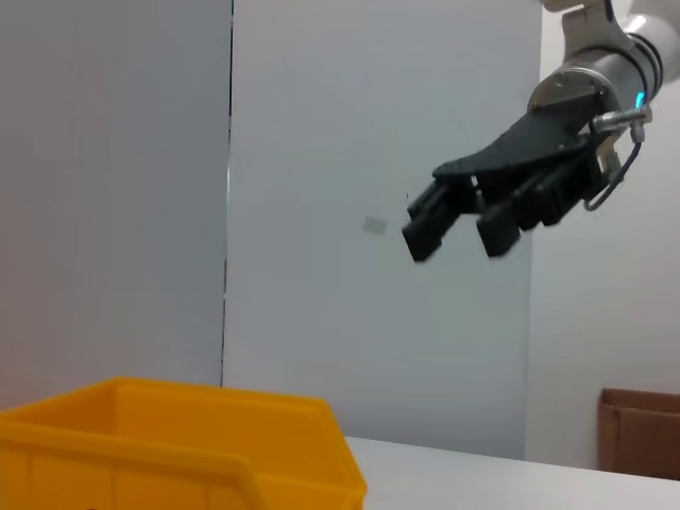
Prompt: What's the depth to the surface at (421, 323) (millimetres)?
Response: 837 mm.

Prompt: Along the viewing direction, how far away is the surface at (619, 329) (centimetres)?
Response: 239.5 cm.

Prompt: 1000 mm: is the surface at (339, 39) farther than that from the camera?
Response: No.

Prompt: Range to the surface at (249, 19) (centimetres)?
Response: 84.6 cm.

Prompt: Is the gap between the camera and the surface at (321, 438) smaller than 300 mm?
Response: No.

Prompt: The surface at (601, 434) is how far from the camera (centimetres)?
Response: 241.9 cm.

